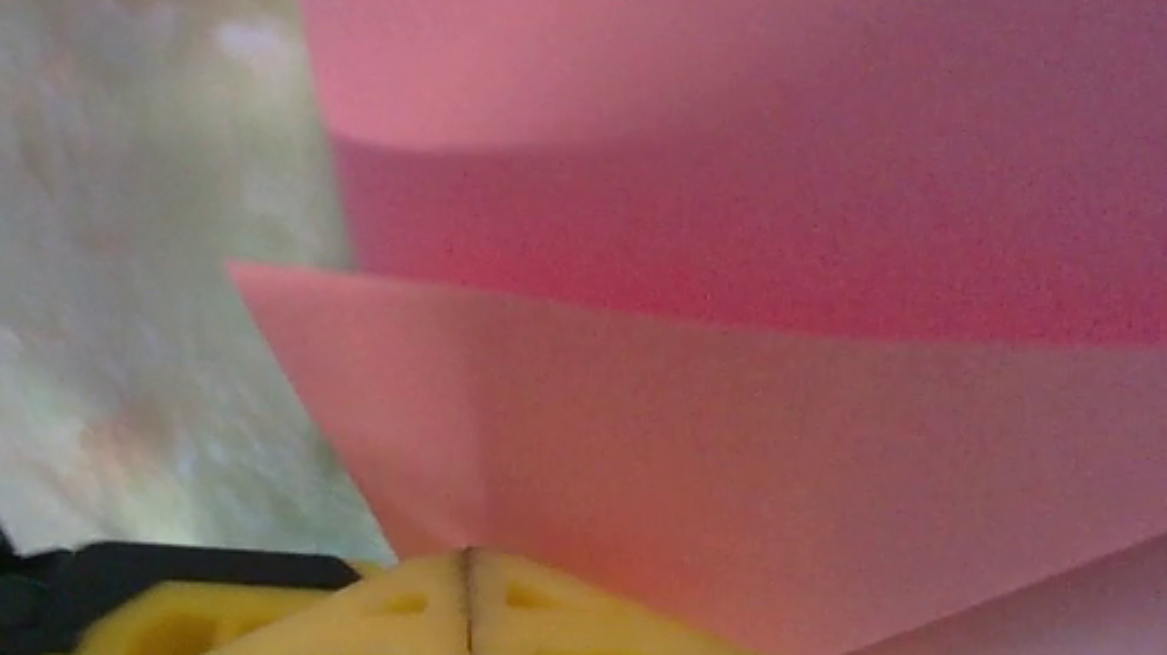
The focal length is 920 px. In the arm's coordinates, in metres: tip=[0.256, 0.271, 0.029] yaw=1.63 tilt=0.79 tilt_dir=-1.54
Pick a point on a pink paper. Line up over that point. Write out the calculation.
Pink paper: at (807, 493)
Spot straight below the gripper: (569, 514)
Offset right in the image ≈ 0.026 m
Offset up in the image ≈ 0.016 m
Image right, in the arm's axes = (cos(yaw), sin(yaw)) = (cos(1.63), sin(1.63)) = (-0.059, 0.998)
Image up, in the arm's axes = (-sin(yaw), cos(yaw)) = (-0.998, -0.059)
Move = offset right * image right + offset up * image up = 0.026 * (-0.059, 0.998) + 0.016 * (-0.998, -0.059) = (-0.018, 0.025) m
New position = tip + move = (0.256, 0.271) + (-0.018, 0.025) = (0.238, 0.296) m
Length of the move = sqrt((-0.018)^2 + 0.025^2) = 0.031 m
Lined up before moving (within 0.02 m)? 0.031 >= 0.02, so no
